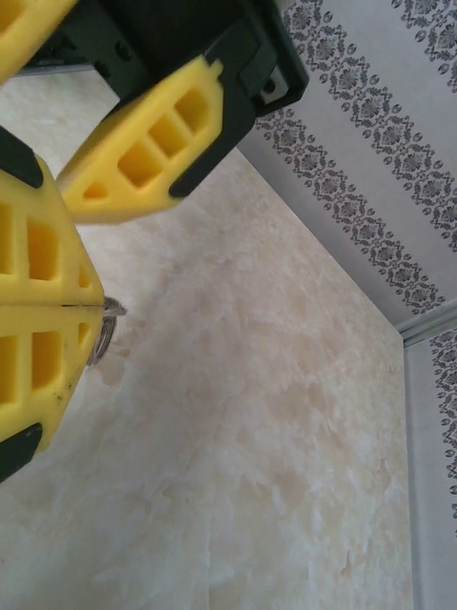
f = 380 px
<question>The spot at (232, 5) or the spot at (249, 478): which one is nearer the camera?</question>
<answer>Looks like the spot at (232, 5).</answer>
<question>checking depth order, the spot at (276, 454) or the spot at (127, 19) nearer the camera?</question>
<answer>Closer: the spot at (127, 19)</answer>
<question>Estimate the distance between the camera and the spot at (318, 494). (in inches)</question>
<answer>Around 15.6 inches.</answer>
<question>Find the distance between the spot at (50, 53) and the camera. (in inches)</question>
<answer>I'd estimate 17.1 inches.</answer>
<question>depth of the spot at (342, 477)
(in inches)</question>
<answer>Its depth is about 17.1 inches.</answer>
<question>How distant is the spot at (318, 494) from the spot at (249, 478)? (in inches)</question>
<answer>Straight line: 3.9 inches.</answer>
